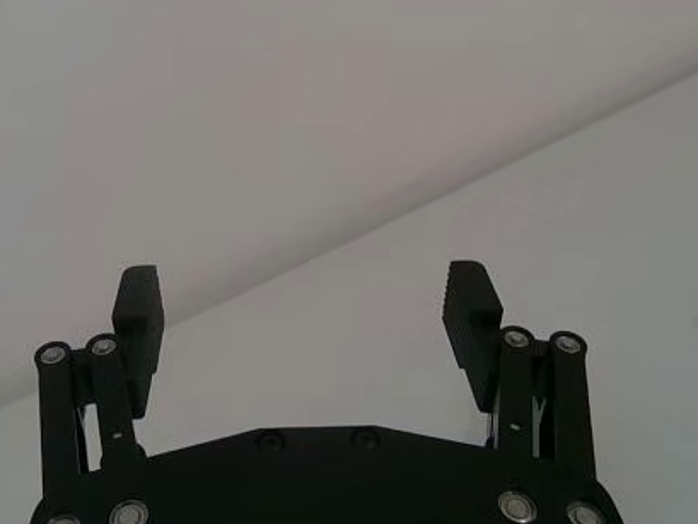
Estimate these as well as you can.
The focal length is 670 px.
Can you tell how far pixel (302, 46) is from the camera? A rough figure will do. 31 centimeters
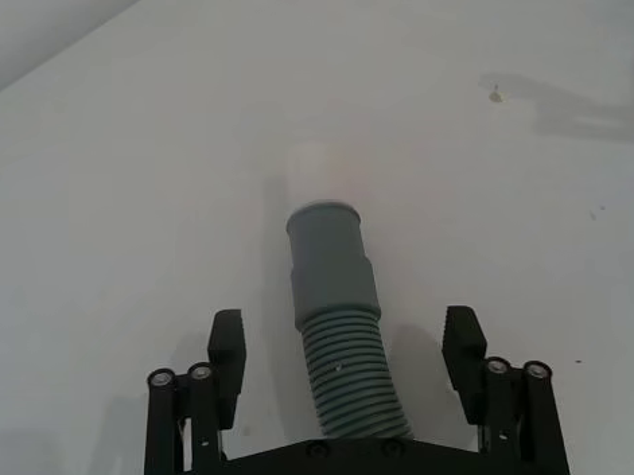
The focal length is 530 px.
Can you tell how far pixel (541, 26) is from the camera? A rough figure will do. 24 centimeters
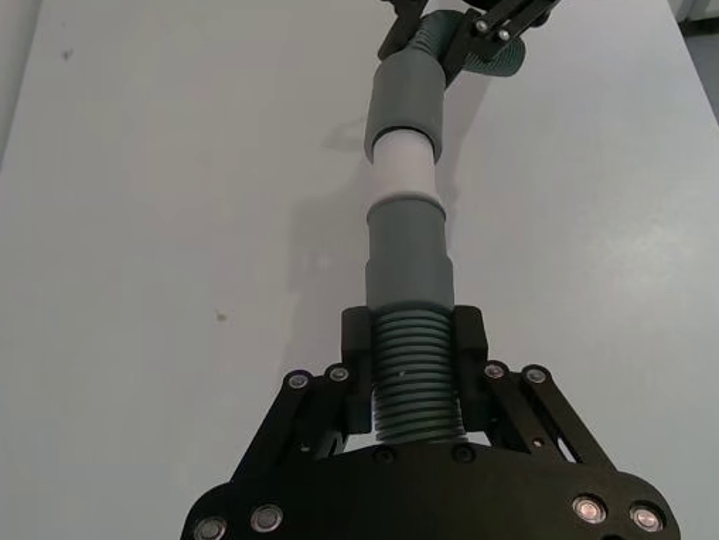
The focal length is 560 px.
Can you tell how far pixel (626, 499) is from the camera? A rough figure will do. 10 centimeters
